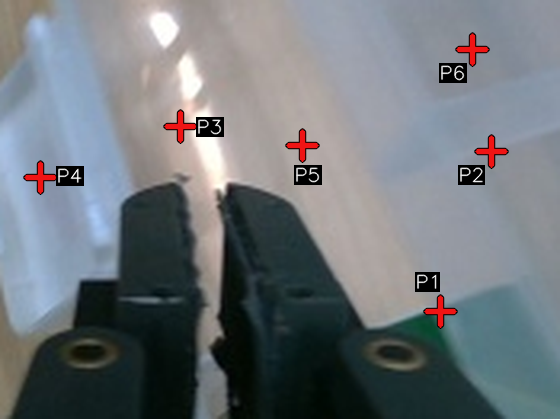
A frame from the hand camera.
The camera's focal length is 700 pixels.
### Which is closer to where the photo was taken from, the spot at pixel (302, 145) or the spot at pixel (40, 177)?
spot at pixel (40, 177)

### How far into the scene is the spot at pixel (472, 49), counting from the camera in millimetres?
307

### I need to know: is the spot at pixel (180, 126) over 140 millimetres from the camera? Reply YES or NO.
YES

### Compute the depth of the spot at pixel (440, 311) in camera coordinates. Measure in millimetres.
259

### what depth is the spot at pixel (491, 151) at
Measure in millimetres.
288

